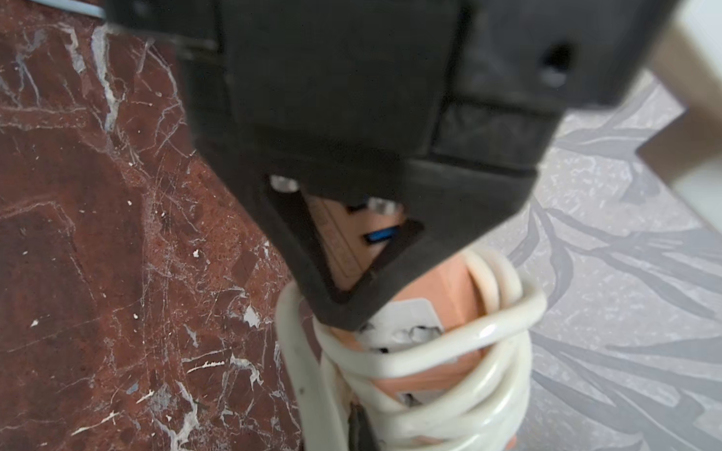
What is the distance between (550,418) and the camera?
20.50 inches

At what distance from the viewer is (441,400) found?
0.372ft

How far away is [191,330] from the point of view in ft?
0.900

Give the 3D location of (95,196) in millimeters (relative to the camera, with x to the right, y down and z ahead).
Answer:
(-206, -21, 240)

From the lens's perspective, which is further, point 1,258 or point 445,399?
point 1,258

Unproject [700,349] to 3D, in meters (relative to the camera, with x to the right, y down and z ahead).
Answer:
(0.399, 0.137, 0.417)

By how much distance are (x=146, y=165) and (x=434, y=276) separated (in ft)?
0.897

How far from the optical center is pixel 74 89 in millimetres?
241

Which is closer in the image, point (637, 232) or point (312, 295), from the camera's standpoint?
point (312, 295)

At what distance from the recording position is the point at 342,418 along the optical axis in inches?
4.42

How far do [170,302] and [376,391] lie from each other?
0.223 metres

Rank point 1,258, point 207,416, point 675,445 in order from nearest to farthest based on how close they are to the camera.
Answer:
point 1,258 < point 207,416 < point 675,445

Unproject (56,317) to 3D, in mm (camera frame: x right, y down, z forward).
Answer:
(-213, 60, 213)

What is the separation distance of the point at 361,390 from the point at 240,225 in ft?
0.802

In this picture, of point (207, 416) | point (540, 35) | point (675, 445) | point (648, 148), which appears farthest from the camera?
point (675, 445)

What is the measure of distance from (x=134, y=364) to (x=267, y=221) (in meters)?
0.242

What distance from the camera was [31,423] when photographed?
19.6cm

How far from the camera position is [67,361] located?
0.699 ft

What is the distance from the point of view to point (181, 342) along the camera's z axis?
267 millimetres

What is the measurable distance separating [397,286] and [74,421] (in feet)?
0.870

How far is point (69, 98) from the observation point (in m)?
0.238

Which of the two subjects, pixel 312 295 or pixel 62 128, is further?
pixel 62 128

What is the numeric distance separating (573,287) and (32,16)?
0.655 metres
